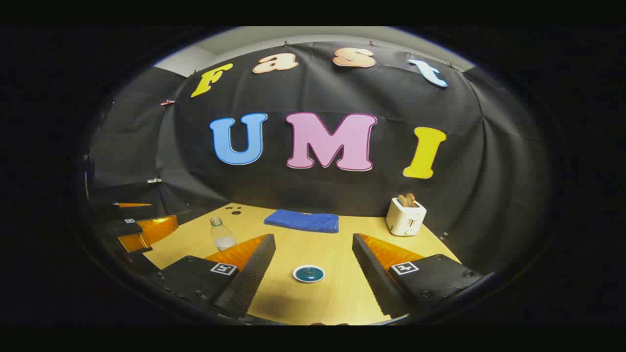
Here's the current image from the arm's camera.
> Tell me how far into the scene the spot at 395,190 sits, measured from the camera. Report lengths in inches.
25.1
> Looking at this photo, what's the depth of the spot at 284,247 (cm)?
51.4
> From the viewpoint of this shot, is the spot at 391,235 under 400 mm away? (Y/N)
N
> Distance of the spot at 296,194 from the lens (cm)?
70.4
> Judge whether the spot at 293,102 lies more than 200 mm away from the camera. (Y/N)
Y
